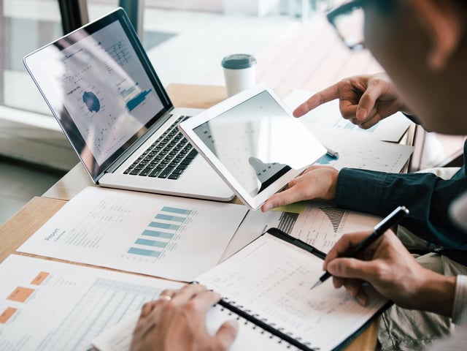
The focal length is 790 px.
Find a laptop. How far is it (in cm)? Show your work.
Position in the image: (121, 112)
Edge pixels: (58, 39), (214, 199)
Span in the image = √((214 − 58)² + (199 − 39)²) = 223 px
True span ≈ 33.9 cm
Depth = focal length × true span ÷ span in the image = 790 × 33.9 ÷ 223 = 120.1 cm
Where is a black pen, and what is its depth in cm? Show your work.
Position in the image: (371, 237)
Edge pixels: (310, 289), (406, 208)
Span in the image = √((406 − 310)² + (289 − 208)²) = 126 px
True span ≈ 14.7 cm
Depth = focal length × true span ÷ span in the image = 790 × 14.7 ÷ 126 = 92.2 cm
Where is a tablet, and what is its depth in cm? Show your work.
Position in the image: (253, 143)
Edge pixels: (189, 118), (309, 165)
Span in the image = √((309 − 189)² + (165 − 118)²) = 129 px
True span ≈ 17.9 cm
Depth = focal length × true span ÷ span in the image = 790 × 17.9 ÷ 129 = 109.6 cm
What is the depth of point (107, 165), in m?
1.173
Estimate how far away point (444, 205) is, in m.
1.055
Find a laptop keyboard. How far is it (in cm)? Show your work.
Position in the image: (165, 155)
Edge pixels: (132, 175), (187, 140)
Span in the image = √((187 − 132)² + (175 − 140)²) = 65 px
True span ≈ 10.0 cm
Depth = focal length × true span ÷ span in the image = 790 × 10.0 ÷ 65 = 121.5 cm
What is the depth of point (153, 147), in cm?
123.0
